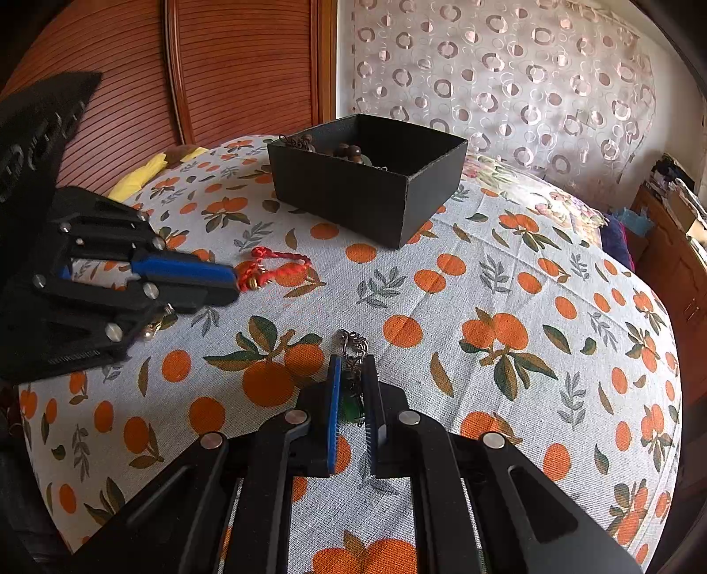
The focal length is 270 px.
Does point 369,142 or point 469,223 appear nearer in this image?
point 469,223

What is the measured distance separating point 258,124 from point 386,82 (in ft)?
4.36

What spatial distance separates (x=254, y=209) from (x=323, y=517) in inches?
9.12

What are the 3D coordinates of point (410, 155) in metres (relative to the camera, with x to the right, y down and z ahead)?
(0.058, -0.142, 0.240)

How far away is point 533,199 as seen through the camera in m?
0.82

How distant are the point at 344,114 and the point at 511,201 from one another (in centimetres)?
226.9

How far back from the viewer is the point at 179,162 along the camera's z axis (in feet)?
1.56

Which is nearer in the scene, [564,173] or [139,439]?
[139,439]

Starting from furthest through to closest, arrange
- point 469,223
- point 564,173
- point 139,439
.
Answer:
point 564,173
point 469,223
point 139,439

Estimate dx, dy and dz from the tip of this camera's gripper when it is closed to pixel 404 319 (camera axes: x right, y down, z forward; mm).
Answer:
(28, -25, 20)

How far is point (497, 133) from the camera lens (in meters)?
1.45

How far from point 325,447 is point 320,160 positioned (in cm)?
16.8

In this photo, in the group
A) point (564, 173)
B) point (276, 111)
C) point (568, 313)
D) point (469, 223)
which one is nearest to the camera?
point (568, 313)

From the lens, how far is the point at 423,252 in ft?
0.61

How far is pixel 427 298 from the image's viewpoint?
0.16 metres

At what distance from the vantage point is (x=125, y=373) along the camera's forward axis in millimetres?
120

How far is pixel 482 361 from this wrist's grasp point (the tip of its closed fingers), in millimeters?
69

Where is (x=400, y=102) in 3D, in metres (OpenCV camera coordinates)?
(0.370, -1.490, 1.663)

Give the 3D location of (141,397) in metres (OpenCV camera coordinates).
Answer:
(-0.119, 0.056, 0.112)

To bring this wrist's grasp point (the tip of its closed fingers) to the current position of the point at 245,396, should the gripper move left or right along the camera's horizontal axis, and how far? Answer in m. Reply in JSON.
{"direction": "left", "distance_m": 0.053}

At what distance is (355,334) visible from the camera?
0.459 feet

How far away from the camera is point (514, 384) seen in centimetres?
12.1

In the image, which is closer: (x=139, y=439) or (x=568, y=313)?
(x=139, y=439)

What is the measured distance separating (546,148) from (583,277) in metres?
1.90

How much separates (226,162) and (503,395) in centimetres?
38.8

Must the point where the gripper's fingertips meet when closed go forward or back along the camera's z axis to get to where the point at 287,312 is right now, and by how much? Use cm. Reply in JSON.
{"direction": "forward", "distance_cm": 2.3}

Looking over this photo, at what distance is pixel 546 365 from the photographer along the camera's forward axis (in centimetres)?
12.6
